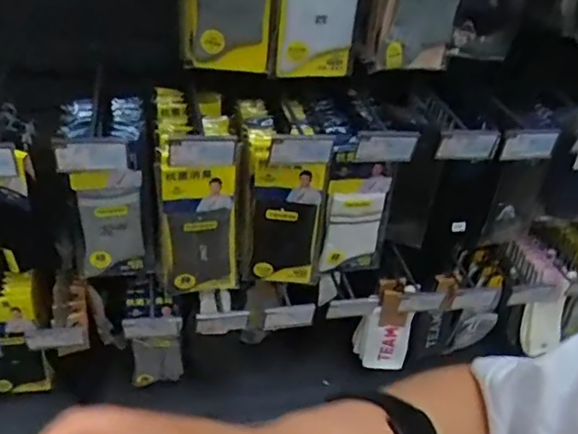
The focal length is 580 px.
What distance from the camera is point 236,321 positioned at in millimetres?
895

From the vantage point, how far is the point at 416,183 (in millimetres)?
1002

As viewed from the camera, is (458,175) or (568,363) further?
(458,175)

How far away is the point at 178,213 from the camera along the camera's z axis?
2.579ft

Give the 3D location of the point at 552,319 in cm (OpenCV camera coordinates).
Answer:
(54.1, 20.9, 118.4)

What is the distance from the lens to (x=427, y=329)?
45.34 inches

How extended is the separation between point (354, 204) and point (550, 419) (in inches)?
22.88

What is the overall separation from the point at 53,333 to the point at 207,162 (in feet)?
1.192

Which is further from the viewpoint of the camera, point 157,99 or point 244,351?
point 244,351

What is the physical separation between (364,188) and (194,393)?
582mm

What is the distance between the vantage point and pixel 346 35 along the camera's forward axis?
0.745 meters

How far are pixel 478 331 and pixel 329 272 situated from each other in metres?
0.437

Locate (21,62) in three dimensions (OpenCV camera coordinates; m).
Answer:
(-0.382, -0.221, 0.825)

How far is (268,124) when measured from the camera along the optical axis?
0.868m

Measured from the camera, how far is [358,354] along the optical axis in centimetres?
115.9

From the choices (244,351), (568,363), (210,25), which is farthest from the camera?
(244,351)

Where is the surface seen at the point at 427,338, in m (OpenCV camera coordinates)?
(0.282, 0.248, 1.177)

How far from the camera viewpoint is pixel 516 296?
101.9 cm

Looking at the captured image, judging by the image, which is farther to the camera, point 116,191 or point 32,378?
point 32,378

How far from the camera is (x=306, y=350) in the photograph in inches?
46.63

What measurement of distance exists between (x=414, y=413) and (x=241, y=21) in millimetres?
532

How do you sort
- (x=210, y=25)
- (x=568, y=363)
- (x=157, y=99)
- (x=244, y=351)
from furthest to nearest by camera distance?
(x=244, y=351) → (x=157, y=99) → (x=210, y=25) → (x=568, y=363)

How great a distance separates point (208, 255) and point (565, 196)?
2.272 ft
